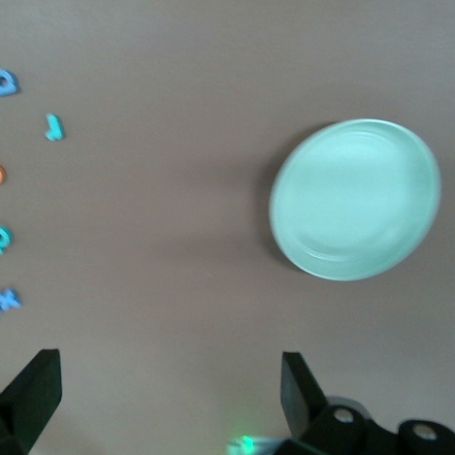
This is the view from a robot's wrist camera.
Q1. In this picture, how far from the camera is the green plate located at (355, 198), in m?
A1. 0.456 m.

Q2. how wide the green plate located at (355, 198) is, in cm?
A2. 20.0 cm.

